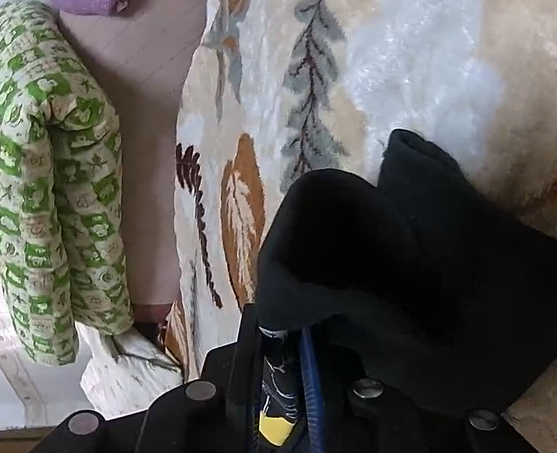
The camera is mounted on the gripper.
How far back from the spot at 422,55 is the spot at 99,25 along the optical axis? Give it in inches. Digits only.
10.1
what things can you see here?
a black piece of fabric, a leaf-patterned blanket, a puffy green and white printed item, some white fabric, a bit of something purple and a dark gripper.
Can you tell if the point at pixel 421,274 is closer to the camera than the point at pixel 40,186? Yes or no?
Yes
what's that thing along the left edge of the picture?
it's a long, puffy, folded fabric item with a green and white print.
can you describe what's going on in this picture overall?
a dark gripper at the bottom edge is up against a piece of black fabric lying on a soft, leaf-patterned blanket. off to the left there's a puffy green and white patterned item and some pale fabric. the view looks turned sideways.
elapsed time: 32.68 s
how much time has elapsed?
32.68 seconds
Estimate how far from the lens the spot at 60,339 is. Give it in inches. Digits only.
20.2
